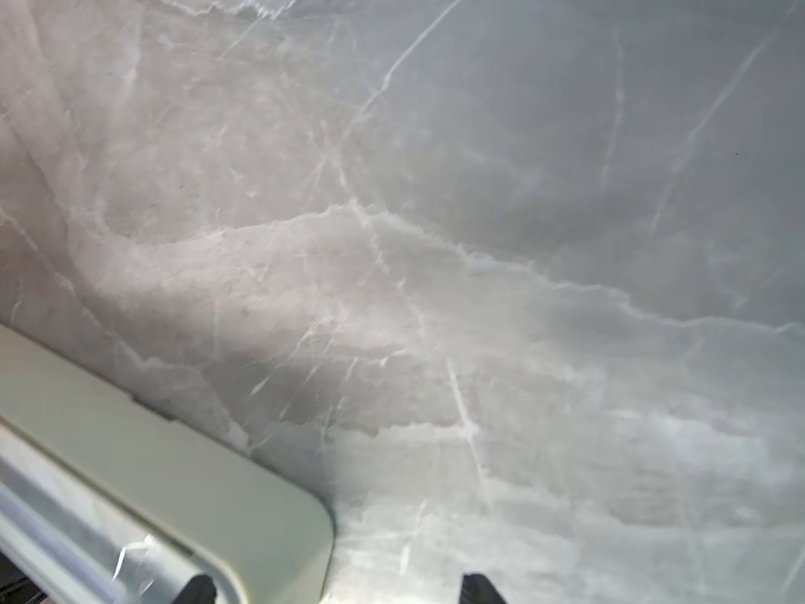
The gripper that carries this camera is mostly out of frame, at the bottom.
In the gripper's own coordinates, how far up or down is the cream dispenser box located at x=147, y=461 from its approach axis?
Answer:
0.034 m down
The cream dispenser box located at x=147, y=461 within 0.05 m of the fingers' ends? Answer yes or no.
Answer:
no
